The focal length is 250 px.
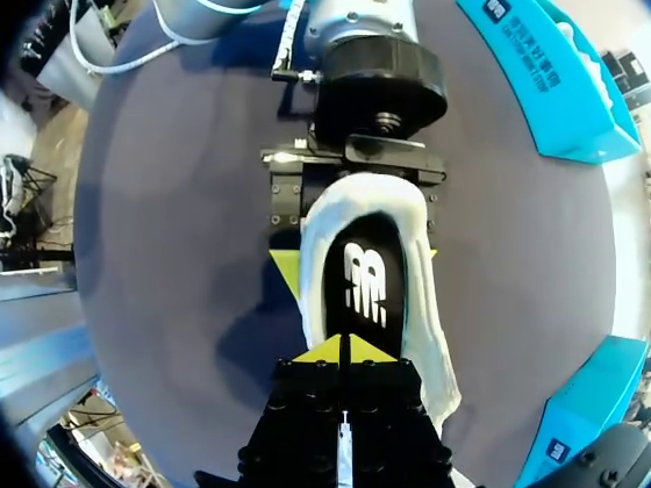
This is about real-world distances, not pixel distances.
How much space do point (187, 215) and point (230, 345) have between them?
0.411ft

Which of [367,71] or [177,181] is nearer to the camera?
[367,71]

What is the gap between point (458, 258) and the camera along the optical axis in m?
0.215

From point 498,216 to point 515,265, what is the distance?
63 mm

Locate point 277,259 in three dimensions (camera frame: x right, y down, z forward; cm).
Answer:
(-3.1, 1.0, 15.5)

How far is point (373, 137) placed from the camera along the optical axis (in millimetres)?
150

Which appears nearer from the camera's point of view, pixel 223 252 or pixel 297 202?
pixel 297 202

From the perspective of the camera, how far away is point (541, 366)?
0.219 meters

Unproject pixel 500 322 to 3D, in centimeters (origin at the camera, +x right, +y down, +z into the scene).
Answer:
(19.7, 9.0, 21.6)

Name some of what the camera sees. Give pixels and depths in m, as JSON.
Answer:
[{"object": "insole", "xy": [365, 280], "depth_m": 0.166}]

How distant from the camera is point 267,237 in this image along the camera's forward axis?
0.205m

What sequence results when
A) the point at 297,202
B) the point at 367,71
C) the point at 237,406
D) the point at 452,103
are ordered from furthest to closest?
the point at 452,103 > the point at 237,406 > the point at 297,202 > the point at 367,71

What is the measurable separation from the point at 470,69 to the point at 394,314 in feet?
1.104

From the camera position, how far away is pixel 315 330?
0.124 metres

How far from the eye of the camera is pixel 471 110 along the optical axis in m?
0.225

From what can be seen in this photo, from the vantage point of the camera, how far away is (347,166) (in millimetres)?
158

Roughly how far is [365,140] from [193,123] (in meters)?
0.182

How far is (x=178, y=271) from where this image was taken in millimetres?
198
